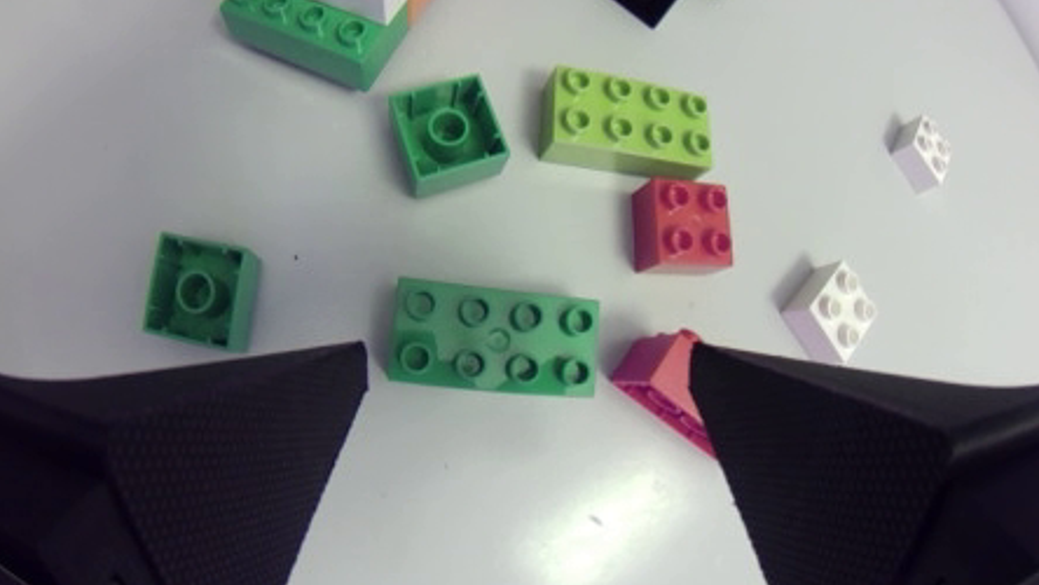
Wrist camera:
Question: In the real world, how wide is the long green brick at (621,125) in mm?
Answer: ~34 millimeters

